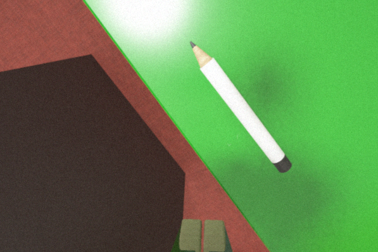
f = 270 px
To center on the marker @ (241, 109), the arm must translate right.
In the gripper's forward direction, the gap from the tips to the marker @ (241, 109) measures 0.125 meters.
